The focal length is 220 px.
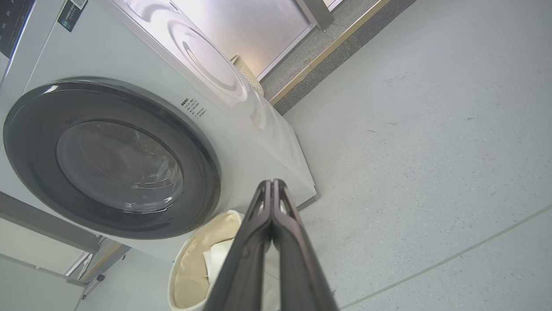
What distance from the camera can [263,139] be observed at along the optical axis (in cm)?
57.3

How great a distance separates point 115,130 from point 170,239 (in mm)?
418

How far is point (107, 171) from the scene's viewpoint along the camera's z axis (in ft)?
1.95

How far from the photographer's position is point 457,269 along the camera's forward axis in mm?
384

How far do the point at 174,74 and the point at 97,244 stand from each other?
6.893 ft

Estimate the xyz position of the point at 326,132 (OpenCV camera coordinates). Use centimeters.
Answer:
(20.2, -9.2, 88.9)

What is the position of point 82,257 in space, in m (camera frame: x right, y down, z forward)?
(-1.658, 0.872, 1.766)

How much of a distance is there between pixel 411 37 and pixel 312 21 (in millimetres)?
592

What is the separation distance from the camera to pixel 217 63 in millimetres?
653

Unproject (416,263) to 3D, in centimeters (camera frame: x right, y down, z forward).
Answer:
(28.1, 21.6, 43.0)

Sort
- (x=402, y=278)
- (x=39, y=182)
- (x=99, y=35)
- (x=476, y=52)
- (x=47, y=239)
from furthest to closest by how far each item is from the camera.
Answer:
(x=47, y=239) > (x=476, y=52) > (x=39, y=182) > (x=402, y=278) > (x=99, y=35)

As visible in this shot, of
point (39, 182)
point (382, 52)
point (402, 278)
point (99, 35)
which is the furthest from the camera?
point (382, 52)

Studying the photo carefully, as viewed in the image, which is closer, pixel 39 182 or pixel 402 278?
pixel 402 278

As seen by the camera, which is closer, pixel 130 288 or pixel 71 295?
pixel 130 288

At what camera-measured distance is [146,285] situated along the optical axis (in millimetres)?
1149

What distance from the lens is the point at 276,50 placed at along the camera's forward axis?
1.36 m

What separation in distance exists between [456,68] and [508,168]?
37.9cm

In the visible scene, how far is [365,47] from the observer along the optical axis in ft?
3.51

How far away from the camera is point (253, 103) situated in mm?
713

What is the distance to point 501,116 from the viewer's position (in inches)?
19.13

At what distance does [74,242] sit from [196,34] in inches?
79.16

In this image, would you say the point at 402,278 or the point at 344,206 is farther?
the point at 344,206

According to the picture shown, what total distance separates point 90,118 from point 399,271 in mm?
715
